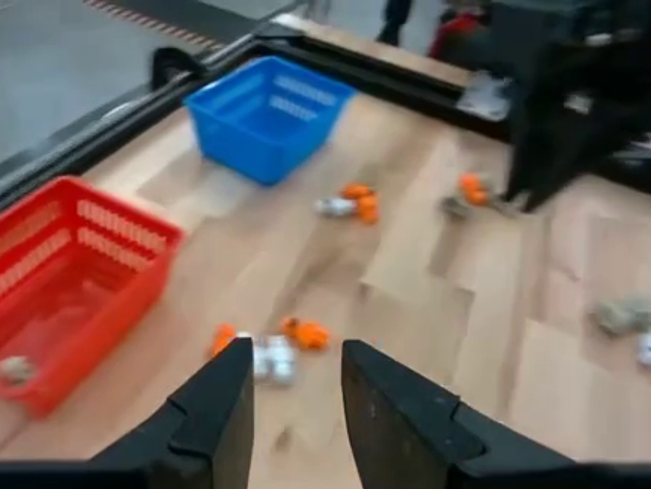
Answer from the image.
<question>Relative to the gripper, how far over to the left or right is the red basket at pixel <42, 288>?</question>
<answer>16.8 centimetres to the left.</answer>
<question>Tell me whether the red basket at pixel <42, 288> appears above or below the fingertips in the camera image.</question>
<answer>Above.</answer>
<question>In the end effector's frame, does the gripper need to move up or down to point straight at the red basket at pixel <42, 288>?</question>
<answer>Down.</answer>
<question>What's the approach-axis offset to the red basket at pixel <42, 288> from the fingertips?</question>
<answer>23.6 centimetres.</answer>
